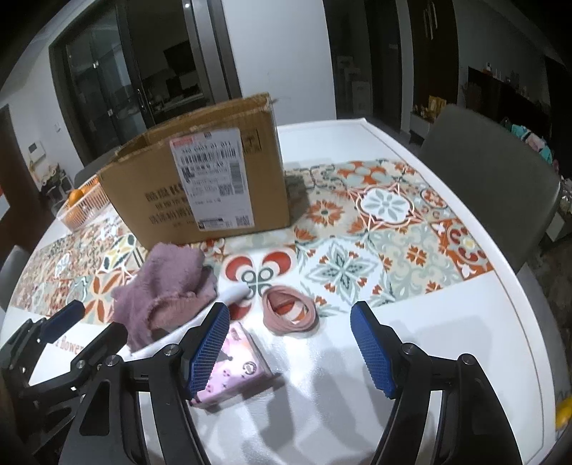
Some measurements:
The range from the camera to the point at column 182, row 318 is 17 cm.
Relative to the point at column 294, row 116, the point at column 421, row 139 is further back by 60 cm.
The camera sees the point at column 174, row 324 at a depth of 16 cm.
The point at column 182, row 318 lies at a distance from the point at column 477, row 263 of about 33 cm.
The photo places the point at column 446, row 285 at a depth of 19 cm.
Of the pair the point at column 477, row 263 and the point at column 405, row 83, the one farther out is the point at column 405, row 83.
